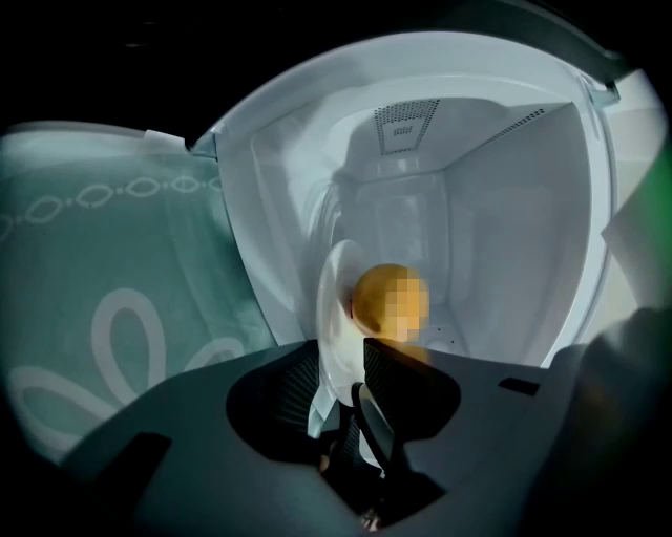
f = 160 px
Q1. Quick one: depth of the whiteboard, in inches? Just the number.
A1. no whiteboard in this image

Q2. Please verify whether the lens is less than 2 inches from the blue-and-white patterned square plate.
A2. not in frame

Q3. Locate the round yellow food with one point.
A3. column 385, row 298

Q4. nearer the camera? point column 247, row 151 or point column 327, row 180
A4. point column 247, row 151

